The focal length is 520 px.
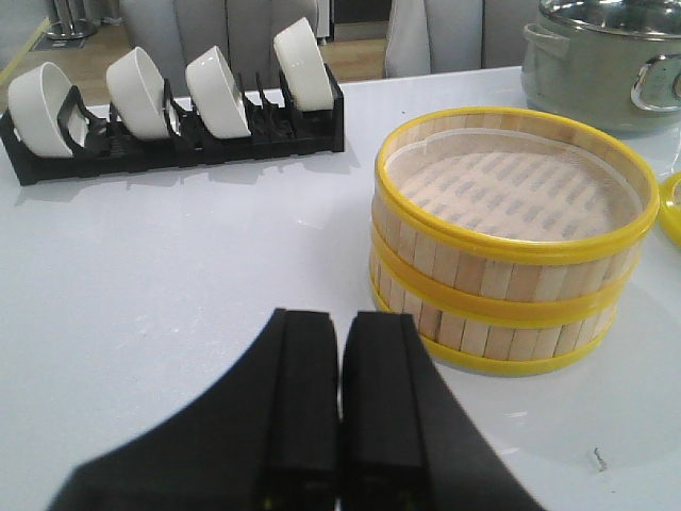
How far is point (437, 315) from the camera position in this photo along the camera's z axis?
40.4cm

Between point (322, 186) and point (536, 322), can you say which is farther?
point (322, 186)

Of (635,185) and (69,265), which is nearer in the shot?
(635,185)

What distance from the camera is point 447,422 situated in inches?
3.14

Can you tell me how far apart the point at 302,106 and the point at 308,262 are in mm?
248

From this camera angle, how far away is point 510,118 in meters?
0.509

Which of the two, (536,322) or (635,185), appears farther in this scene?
(635,185)

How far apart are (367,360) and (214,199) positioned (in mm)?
543

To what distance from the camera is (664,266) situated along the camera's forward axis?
0.516 m

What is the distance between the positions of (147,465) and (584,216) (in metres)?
0.427

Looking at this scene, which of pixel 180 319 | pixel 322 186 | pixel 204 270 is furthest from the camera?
pixel 322 186

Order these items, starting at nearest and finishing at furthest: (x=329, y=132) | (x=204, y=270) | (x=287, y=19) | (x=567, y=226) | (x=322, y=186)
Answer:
(x=567, y=226) → (x=204, y=270) → (x=322, y=186) → (x=329, y=132) → (x=287, y=19)

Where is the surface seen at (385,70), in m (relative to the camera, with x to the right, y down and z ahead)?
(0.082, -0.299, 0.972)

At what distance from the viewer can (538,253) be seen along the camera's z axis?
1.123ft

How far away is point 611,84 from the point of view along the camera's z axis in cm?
67.9

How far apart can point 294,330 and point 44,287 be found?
1.559 feet

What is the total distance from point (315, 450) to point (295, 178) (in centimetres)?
58.7

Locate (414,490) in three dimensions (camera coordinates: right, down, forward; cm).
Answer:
(1.0, 3.6, 7.3)

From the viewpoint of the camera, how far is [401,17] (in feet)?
3.253

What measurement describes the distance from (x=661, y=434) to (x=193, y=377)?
347 mm

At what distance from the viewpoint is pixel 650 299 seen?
1.574ft

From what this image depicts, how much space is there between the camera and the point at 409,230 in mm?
384

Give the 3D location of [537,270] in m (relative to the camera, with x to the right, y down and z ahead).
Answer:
(0.132, 0.026, 0.351)
